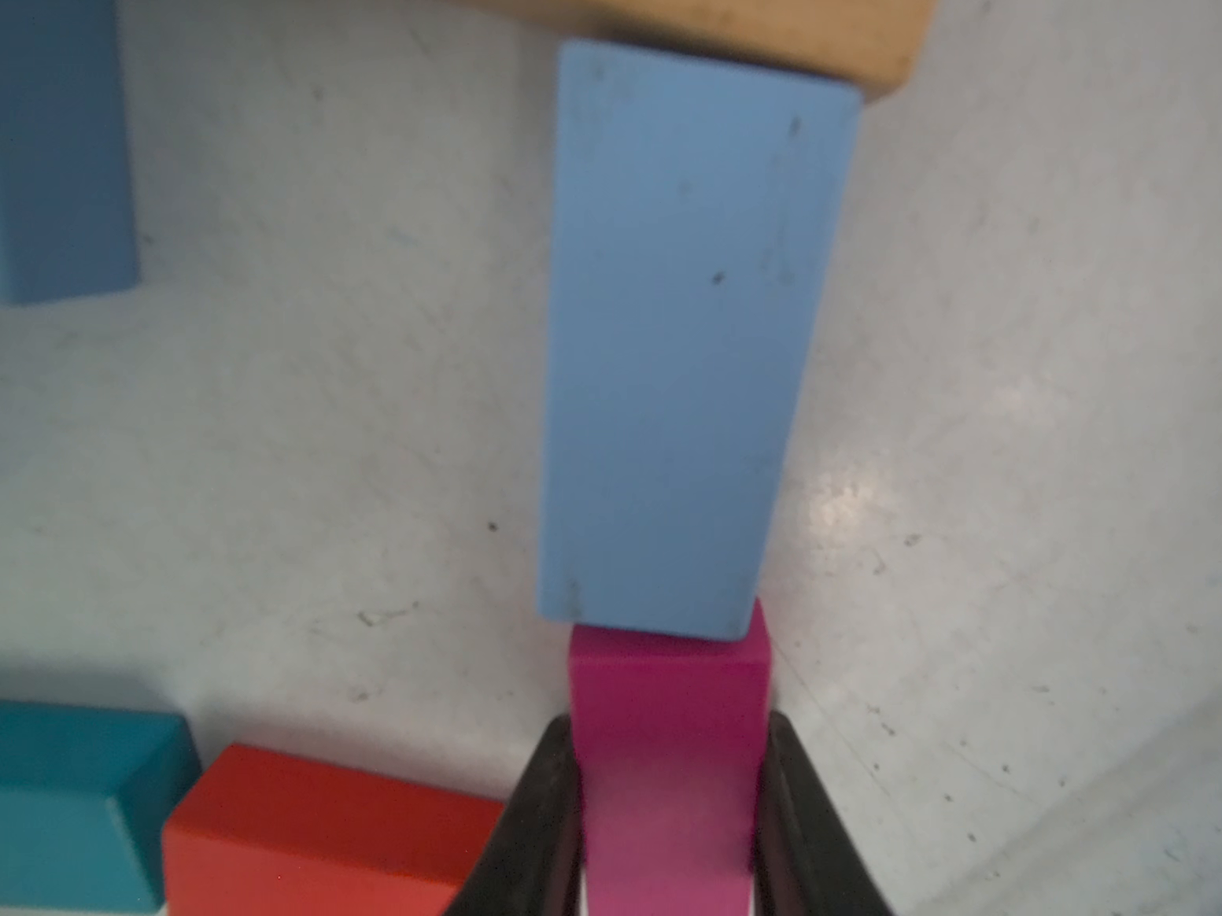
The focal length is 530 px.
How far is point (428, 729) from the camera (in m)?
0.097
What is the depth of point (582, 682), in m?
0.070
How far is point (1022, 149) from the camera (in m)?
0.064
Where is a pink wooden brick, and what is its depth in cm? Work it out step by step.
Pixel: (670, 697)
Opposite edges: (578, 760), (761, 760)
Apparent size = 761 - 578 = 183 px
True size ~ 2.6 cm
Depth = focal length * true size / apparent size = 530 * 2.6 / 183 = 7.5 cm
